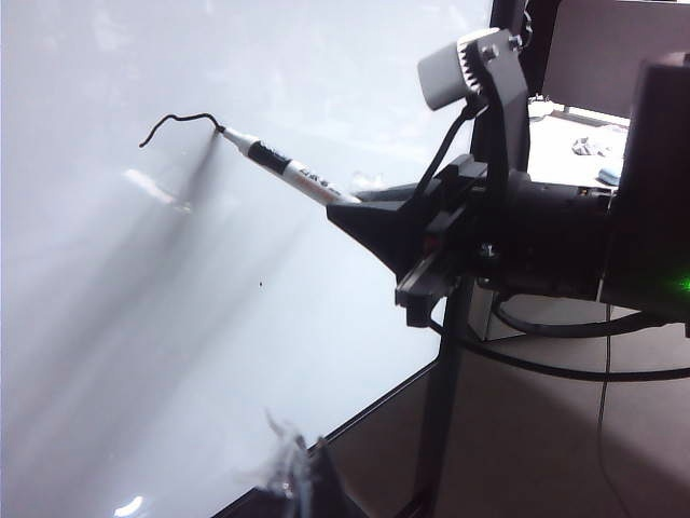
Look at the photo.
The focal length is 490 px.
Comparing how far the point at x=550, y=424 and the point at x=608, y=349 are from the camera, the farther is the point at x=608, y=349.
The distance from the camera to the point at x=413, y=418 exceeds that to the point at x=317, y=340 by 1.05 m.
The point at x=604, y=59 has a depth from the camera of 1.57 m.
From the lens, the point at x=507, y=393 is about 1.62 m away.
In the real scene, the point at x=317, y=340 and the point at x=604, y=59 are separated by 1.54 m, point to point.
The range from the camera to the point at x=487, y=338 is 1.82 m.
